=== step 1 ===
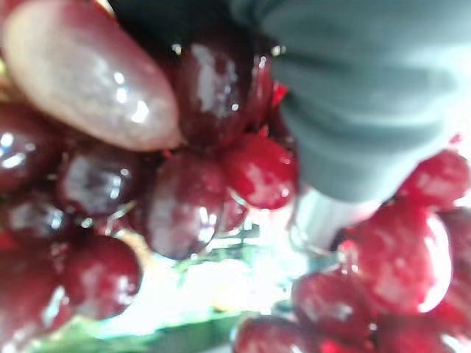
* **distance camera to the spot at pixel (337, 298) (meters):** 0.079
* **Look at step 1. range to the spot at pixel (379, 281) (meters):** 0.071
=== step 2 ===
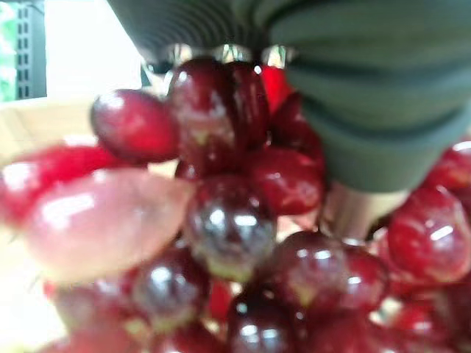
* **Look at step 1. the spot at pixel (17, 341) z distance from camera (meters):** 0.066
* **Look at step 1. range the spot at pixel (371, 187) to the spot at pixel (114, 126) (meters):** 0.072
